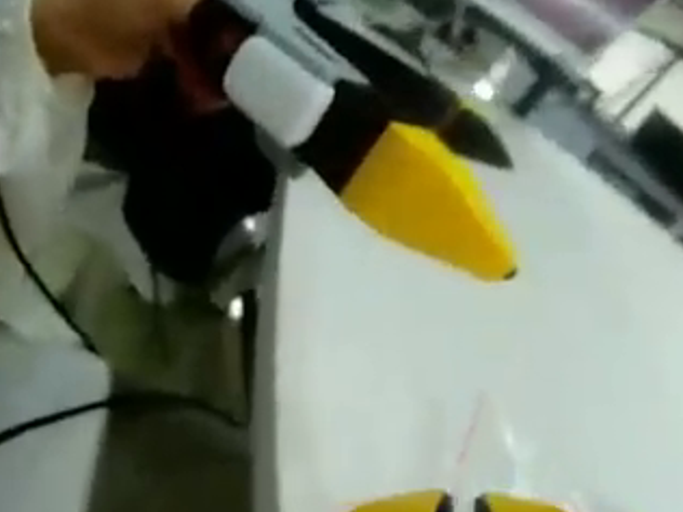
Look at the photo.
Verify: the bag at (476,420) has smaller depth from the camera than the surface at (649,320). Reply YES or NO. YES
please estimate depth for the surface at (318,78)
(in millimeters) 123 mm
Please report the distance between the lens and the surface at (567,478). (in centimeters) 17.0 cm
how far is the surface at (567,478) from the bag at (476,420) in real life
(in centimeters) 5.5 cm
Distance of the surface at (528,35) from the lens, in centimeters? 55.0 cm
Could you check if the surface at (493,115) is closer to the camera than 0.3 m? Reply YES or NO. NO
